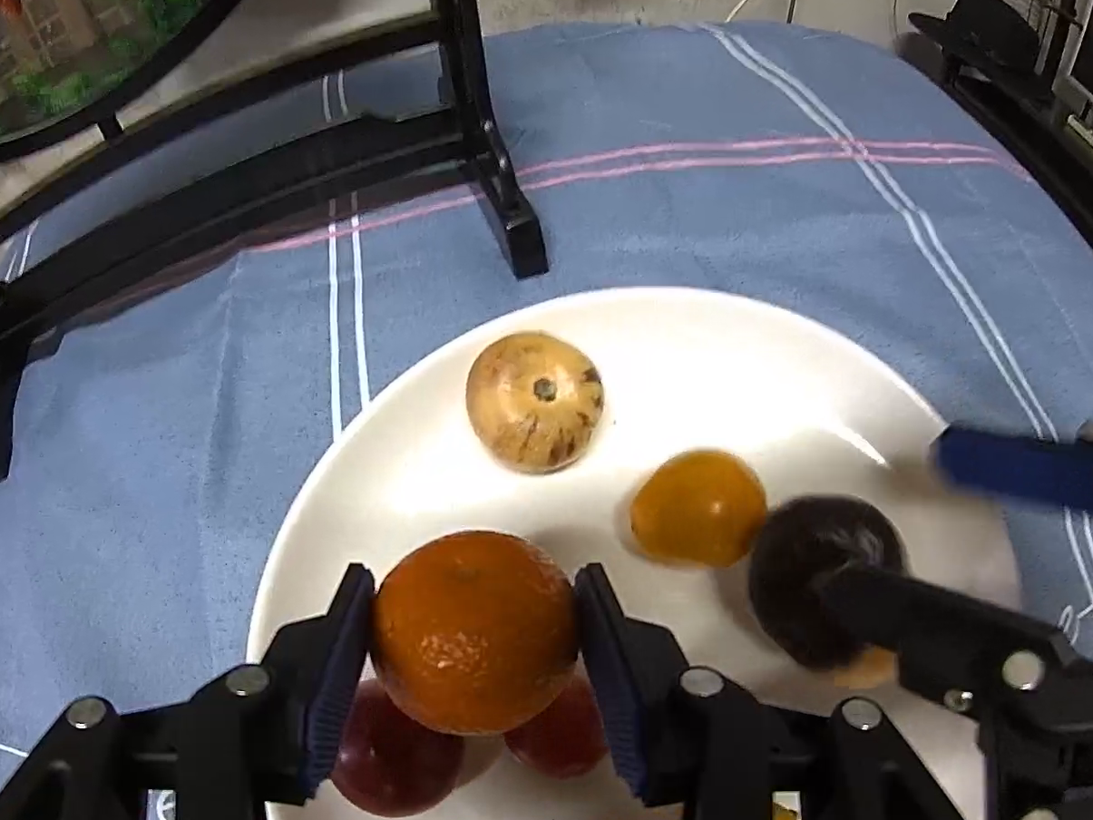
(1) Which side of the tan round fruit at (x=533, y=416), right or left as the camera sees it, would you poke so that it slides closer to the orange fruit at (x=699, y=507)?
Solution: left
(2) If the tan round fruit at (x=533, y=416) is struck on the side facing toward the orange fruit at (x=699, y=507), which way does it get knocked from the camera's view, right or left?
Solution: left
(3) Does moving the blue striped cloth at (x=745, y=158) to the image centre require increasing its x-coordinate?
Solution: no
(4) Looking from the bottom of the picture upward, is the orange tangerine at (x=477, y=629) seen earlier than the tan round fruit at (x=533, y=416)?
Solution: yes
